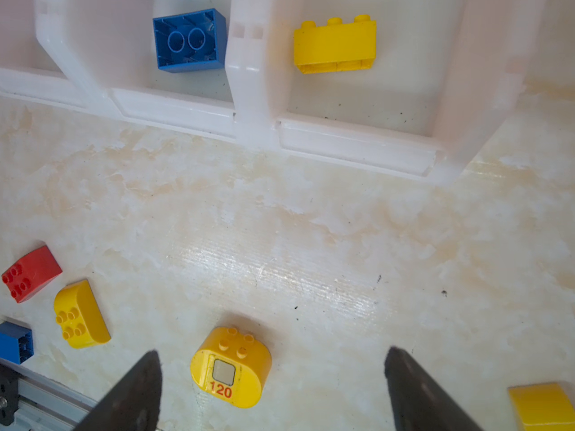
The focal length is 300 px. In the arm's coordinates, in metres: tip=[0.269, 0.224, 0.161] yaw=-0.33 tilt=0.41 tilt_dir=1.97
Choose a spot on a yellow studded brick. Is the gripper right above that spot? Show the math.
Yellow studded brick: pixel (335, 43)
Spot straight below the gripper: (321, 232)
Offset right in the picture ≈ 0.009 m
Offset up in the picture ≈ 0.118 m
Picture right, in the arm's axes = (cos(yaw), sin(yaw)) = (cos(-0.33), sin(-0.33)) = (0.946, -0.324)
Picture up, in the arm's axes = (-sin(yaw), cos(yaw)) = (0.324, 0.946)
Move = offset right × picture right + offset up × picture up = 0.009 × (0.946, -0.324) + 0.118 × (0.324, 0.946) = (0.047, 0.109) m
Goal = tip + move = (0.269, 0.224) + (0.047, 0.109) = (0.316, 0.333) m
Distance to move = √(0.047² + 0.109²) = 0.119 m
Lined up (within 0.02 m)? 0.119 ≥ 0.02, so no
